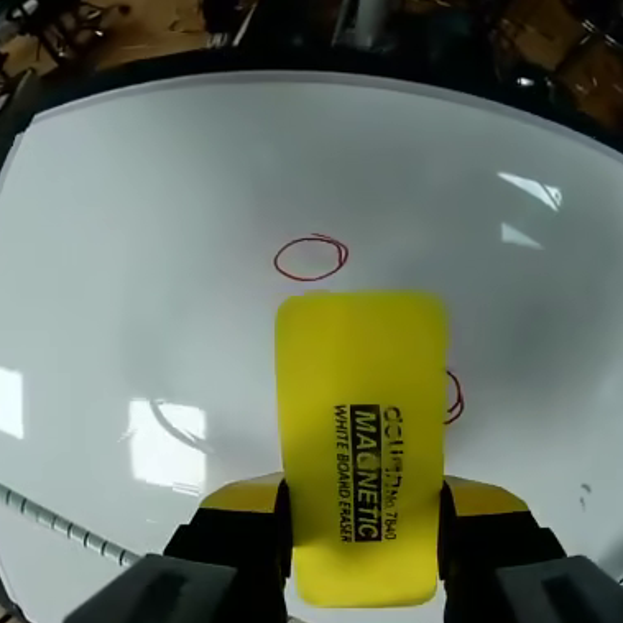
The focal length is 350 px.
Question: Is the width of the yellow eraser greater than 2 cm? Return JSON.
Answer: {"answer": true}

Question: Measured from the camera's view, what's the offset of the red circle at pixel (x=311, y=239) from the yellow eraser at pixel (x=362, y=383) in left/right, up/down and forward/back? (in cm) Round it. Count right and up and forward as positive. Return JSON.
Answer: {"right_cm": -3, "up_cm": 7, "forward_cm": 12}

